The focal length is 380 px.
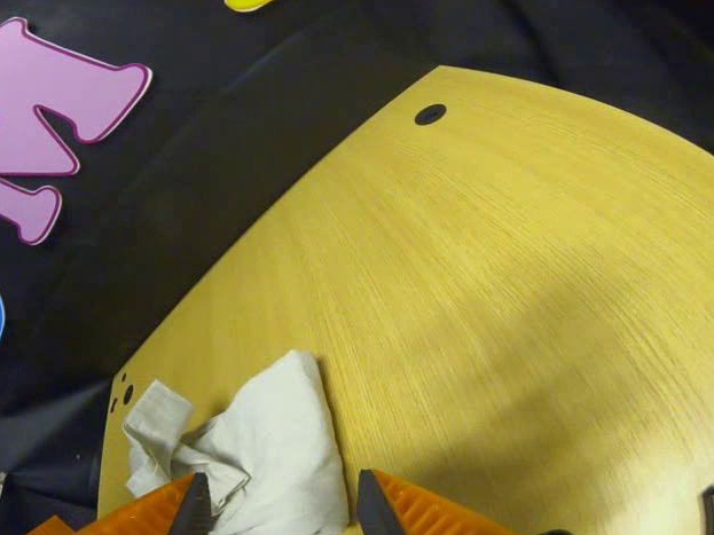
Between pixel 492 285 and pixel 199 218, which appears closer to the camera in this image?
pixel 492 285

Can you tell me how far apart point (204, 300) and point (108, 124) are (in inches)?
14.98

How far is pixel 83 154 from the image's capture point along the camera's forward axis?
38.6cm

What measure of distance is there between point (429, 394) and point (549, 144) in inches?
11.64

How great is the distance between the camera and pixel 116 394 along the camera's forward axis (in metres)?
0.708

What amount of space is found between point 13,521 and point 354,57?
1557 mm

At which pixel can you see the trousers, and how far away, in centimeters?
(266, 458), 23.6 centimeters

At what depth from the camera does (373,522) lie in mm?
98

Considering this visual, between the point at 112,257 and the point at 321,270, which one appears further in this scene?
the point at 112,257

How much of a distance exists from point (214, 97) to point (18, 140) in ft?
0.942

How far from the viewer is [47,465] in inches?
25.96

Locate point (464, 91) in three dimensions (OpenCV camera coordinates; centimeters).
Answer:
(17.4, -29.5, 47.1)

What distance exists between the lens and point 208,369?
0.470 m

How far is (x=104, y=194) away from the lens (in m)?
0.444

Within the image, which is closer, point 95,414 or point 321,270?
point 321,270

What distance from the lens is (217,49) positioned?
0.393 metres

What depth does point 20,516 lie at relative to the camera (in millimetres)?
483

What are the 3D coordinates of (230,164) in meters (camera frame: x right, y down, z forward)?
(-0.185, -0.188, 0.531)
